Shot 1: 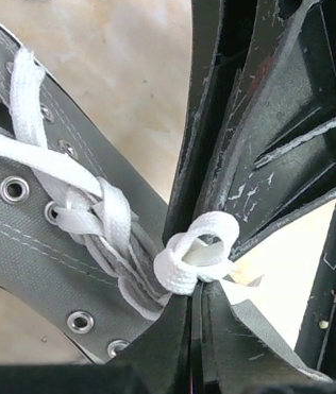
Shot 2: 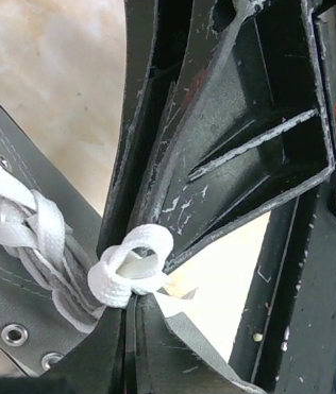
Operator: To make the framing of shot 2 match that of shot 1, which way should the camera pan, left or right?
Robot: left
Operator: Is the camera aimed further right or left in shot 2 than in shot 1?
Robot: right
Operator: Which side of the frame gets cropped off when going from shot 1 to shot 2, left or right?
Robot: left
